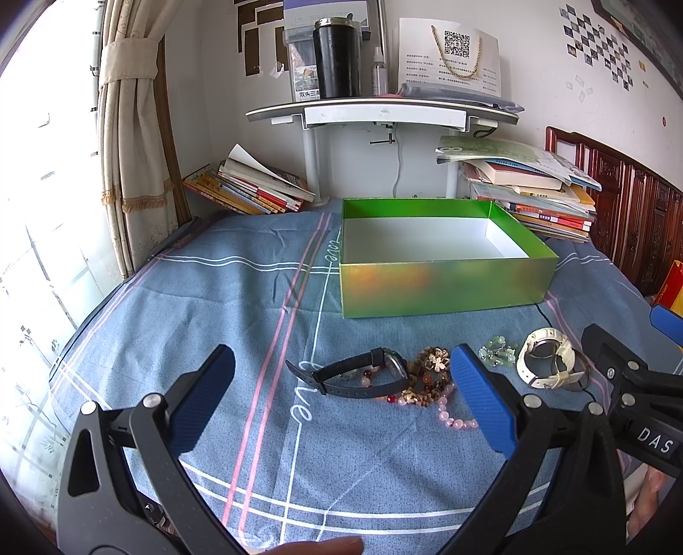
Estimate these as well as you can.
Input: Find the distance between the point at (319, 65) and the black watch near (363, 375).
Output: ~45.7 centimetres
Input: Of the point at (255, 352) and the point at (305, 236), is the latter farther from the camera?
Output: Yes.
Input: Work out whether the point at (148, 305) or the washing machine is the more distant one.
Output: The camera can't see the washing machine from here.
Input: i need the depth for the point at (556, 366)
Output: Somewhere near 19.8 centimetres.
